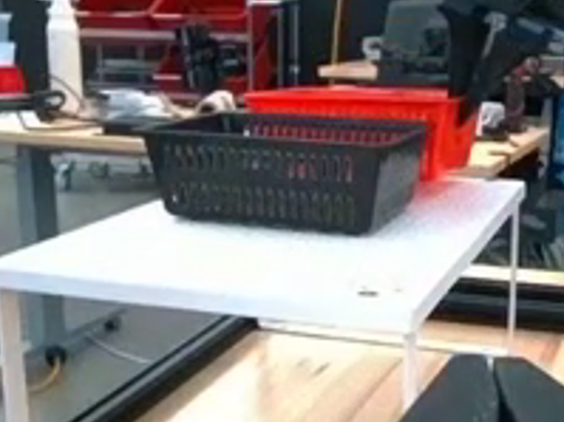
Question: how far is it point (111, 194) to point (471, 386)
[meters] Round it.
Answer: around 3.60 m

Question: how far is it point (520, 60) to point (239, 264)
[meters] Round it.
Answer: around 0.25 m

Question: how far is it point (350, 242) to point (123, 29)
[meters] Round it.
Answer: around 4.05 m

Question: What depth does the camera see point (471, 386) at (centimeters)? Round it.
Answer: around 9 cm

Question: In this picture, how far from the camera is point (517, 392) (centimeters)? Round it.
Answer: around 9 cm

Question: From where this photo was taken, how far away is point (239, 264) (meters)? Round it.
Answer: around 0.46 m

